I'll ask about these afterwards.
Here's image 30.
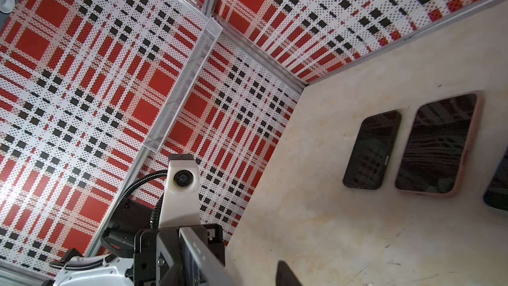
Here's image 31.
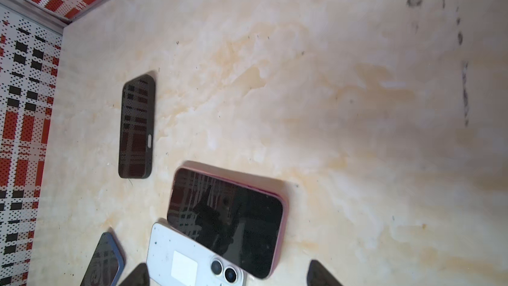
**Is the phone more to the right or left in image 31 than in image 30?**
left

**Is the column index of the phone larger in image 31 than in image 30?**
no

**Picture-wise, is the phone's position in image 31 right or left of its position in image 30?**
left

